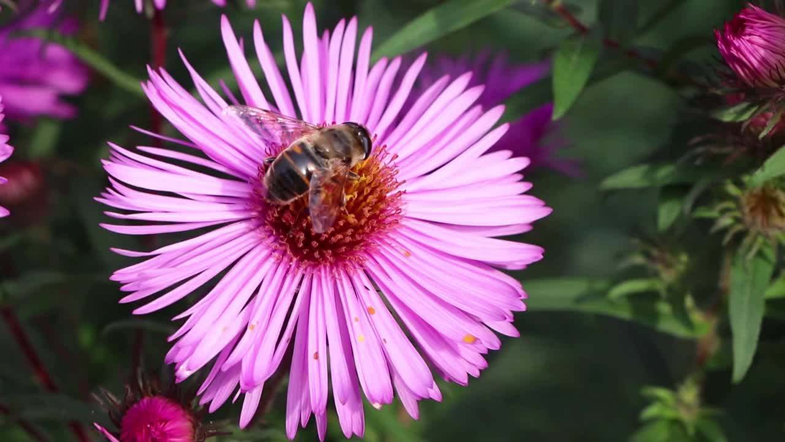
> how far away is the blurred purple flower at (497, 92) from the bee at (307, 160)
approx. 5 centimeters
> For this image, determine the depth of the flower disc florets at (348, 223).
approx. 13 centimeters
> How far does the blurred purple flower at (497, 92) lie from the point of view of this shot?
approx. 17 centimeters
